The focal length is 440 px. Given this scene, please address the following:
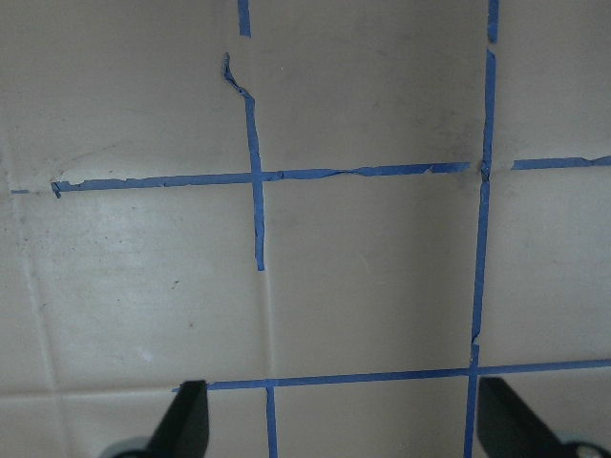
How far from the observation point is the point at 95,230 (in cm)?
45.9

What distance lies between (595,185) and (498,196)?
10.4 cm

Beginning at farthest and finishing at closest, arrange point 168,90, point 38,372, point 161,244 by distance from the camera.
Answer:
point 38,372
point 161,244
point 168,90

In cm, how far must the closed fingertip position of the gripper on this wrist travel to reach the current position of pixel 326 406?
39.1

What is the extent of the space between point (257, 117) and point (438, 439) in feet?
1.42

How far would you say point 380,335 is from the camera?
49.9 centimetres

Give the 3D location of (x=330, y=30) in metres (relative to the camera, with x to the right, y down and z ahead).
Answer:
(0.019, -0.187, 0.420)

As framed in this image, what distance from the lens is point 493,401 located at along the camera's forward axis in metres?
0.13

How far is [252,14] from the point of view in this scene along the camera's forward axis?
41.4 centimetres

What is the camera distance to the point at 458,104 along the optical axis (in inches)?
17.35

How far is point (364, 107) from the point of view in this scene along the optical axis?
17.25 inches

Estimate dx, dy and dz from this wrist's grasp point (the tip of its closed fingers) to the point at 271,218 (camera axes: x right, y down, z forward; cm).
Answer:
(-5.2, -6.7, 30.3)

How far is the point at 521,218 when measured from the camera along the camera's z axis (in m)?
0.47

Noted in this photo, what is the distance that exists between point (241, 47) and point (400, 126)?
0.569ft

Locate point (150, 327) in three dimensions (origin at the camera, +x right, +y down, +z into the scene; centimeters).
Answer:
(-17.8, 11.3, 48.7)

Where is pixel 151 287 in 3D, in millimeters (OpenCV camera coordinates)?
(-173, 67, 476)

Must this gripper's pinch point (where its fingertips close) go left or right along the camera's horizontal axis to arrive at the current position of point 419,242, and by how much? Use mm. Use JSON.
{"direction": "right", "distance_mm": 106}

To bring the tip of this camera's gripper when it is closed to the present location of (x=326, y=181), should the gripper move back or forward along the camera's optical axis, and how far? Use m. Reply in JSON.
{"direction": "forward", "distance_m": 0.295}

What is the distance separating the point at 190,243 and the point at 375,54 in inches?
10.53

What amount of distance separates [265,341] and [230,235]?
12.8 centimetres

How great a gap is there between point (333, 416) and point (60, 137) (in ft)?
1.40

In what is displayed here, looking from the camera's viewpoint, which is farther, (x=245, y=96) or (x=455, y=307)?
(x=455, y=307)

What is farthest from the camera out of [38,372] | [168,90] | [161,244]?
[38,372]

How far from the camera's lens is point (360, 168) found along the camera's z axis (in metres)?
0.45

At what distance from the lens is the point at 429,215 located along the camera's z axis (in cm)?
46.7

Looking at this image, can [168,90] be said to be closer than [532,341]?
Yes
